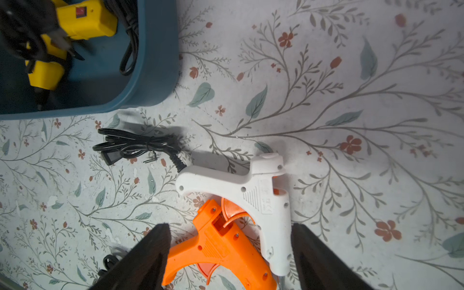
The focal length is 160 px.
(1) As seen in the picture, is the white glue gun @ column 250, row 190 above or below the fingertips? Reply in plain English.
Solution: In the picture, the white glue gun @ column 250, row 190 is above the fingertips.
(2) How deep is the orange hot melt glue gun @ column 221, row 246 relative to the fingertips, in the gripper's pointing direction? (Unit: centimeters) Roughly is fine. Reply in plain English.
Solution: The forward offset of the orange hot melt glue gun @ column 221, row 246 from the gripper's fingertips along the gripper's pointing direction is 4 centimeters.
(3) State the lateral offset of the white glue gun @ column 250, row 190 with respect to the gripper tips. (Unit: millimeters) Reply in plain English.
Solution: The left/right displacement of the white glue gun @ column 250, row 190 relative to the tool tip is 18 millimeters right.
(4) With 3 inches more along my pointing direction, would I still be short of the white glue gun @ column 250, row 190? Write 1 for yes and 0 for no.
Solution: 0
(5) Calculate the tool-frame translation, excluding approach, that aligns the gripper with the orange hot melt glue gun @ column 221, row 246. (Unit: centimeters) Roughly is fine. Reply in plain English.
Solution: To center the orange hot melt glue gun @ column 221, row 246 on the tool axis, the gripper moves 1 centimeter left and 7 centimeters down.
